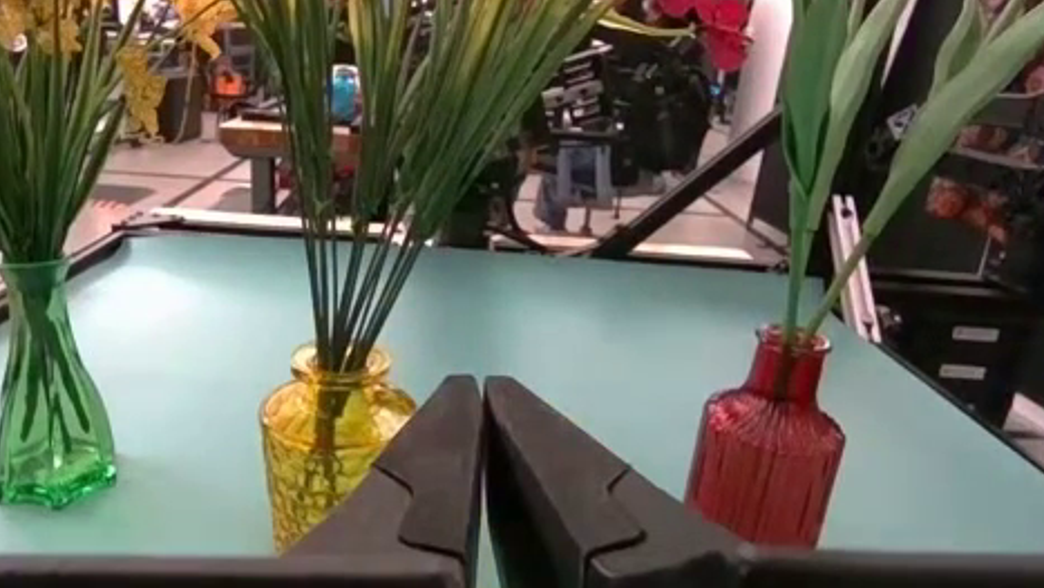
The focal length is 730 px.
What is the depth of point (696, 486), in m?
0.333
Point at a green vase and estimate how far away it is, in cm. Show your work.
Location: (54, 461)
Edges: (54, 262), (54, 508)
Apparent span = 508 - 262 = 246 px
Real span: about 12.7 cm
Distance from the camera = focal length * real span / apparent span = 730 * 12.7 / 246 = 37.7 cm
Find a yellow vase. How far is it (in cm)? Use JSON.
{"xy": [334, 416], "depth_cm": 30.7}
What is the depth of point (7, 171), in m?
0.317
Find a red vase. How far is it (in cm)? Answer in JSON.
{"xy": [770, 439], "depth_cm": 30.4}
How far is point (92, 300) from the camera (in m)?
0.624
